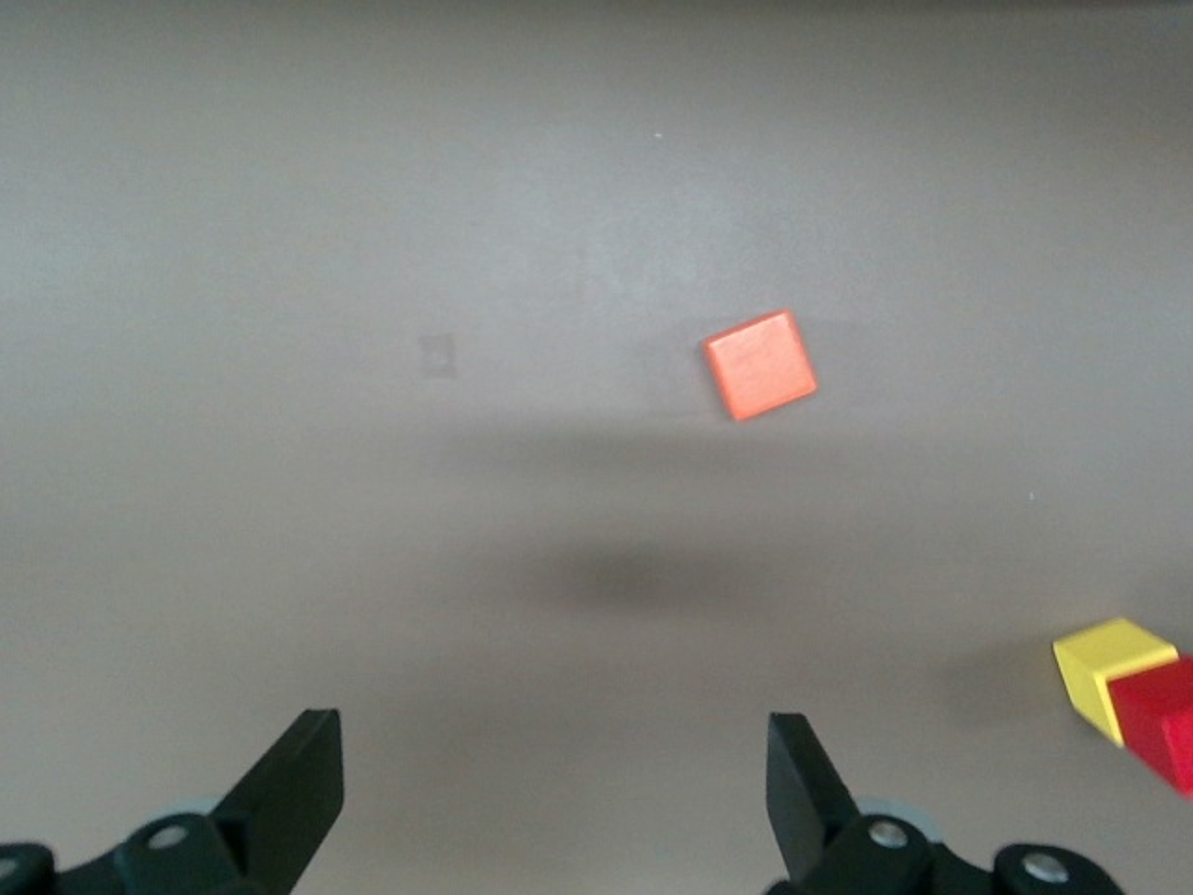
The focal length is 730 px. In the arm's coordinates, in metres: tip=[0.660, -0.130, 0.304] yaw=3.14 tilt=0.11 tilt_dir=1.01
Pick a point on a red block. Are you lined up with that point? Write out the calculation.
Red block: pixel (1152, 700)
Where the gripper would land: (615, 463)
Gap right in the image ≈ 0.305 m
Gap up in the image ≈ -0.125 m
Image right, in the arm's axes = (cos(yaw), sin(yaw)) = (cos(3.14), sin(3.14)) = (-1.000, 0.002)
Image up, in the arm's axes = (-sin(yaw), cos(yaw)) = (-0.002, -1.000)
Move = gap right * image right + gap up * image up = 0.305 * (-1.000, 0.002) + (-0.125) * (-0.002, -1.000) = (-0.305, 0.126) m
New position = tip + move = (0.660, -0.130) + (-0.305, 0.126) = (0.355, -0.004) m
Distance to move = sqrt((-0.305)^2 + 0.126^2) = 0.330 m
Lined up (within 0.02 m)? 0.330 >= 0.02, so no
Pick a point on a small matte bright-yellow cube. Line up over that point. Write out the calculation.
Small matte bright-yellow cube: pixel (1115, 647)
Where the gripper would land: (615, 463)
Gap right in the image ≈ 0.312 m
Gap up in the image ≈ -0.116 m
Image right, in the arm's axes = (cos(yaw), sin(yaw)) = (cos(3.14), sin(3.14)) = (-1.000, 0.002)
Image up, in the arm's axes = (-sin(yaw), cos(yaw)) = (-0.002, -1.000)
Move = gap right * image right + gap up * image up = 0.312 * (-1.000, 0.002) + (-0.116) * (-0.002, -1.000) = (-0.312, 0.117) m
New position = tip + move = (0.660, -0.130) + (-0.312, 0.117) = (0.348, -0.013) m
Distance to move = sqrt((-0.312)^2 + 0.117^2) = 0.333 m
Lined up to begin with (within 0.02 m)? 0.333 >= 0.02, so no
